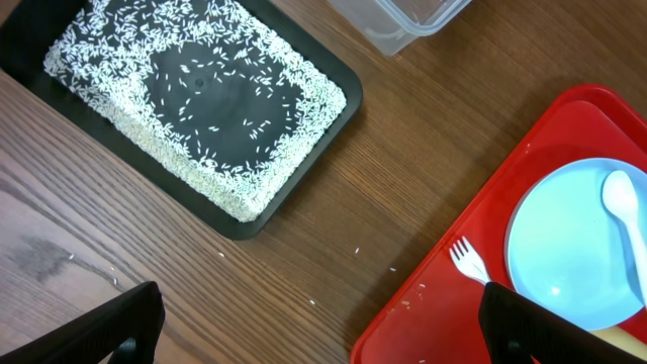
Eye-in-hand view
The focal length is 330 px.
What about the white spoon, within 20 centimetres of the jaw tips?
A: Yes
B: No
B
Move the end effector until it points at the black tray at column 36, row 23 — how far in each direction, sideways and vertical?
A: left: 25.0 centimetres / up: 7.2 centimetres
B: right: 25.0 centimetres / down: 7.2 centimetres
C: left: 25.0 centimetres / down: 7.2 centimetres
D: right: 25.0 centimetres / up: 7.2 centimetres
A
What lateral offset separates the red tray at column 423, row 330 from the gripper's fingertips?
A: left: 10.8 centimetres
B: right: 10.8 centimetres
B
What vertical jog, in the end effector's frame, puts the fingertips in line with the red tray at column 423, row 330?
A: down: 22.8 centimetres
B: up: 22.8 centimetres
A
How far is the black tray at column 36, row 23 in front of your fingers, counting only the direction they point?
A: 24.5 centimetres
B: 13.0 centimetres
A
